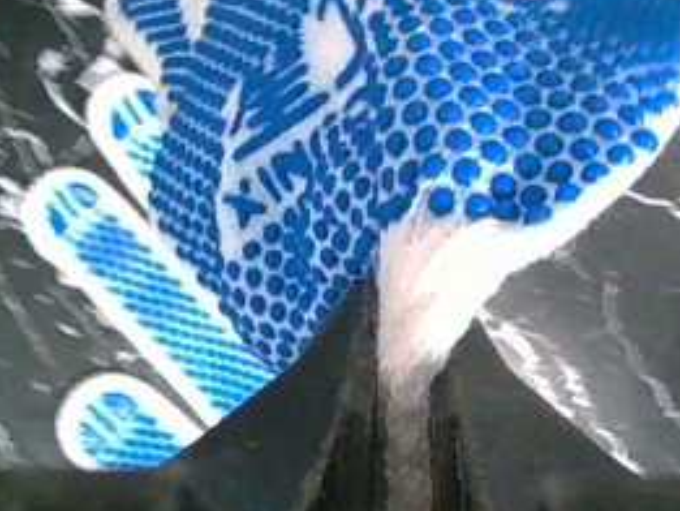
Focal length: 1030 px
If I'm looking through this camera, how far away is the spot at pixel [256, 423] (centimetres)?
9.3 centimeters
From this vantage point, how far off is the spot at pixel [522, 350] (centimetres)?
36.9 centimeters
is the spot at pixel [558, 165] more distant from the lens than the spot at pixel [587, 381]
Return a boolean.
false
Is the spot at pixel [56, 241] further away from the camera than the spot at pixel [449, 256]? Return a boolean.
true
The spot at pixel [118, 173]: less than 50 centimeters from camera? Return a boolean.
true
